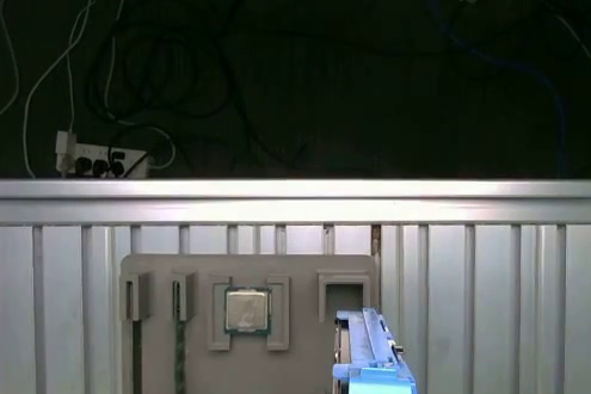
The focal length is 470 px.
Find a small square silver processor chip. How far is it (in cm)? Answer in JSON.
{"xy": [246, 303], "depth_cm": 37.3}
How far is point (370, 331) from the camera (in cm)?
19.9
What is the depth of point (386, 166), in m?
1.24
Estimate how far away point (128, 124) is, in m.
1.21
